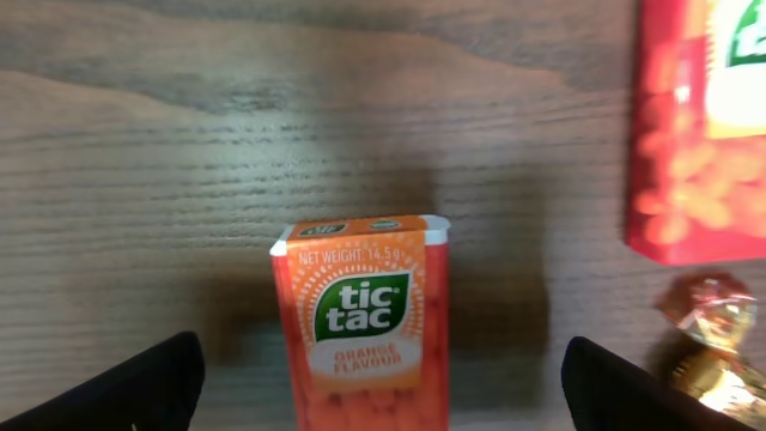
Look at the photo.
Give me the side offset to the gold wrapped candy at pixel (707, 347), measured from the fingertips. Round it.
right 0.08 metres
